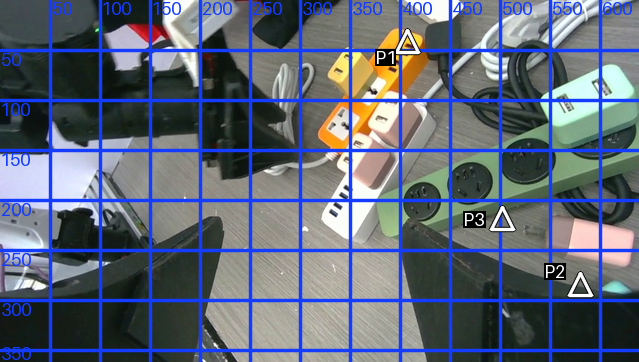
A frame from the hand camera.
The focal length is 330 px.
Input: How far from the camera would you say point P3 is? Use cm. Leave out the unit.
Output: 28.9
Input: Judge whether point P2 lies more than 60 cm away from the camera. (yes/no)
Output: no
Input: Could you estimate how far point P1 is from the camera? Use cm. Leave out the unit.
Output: 36.4
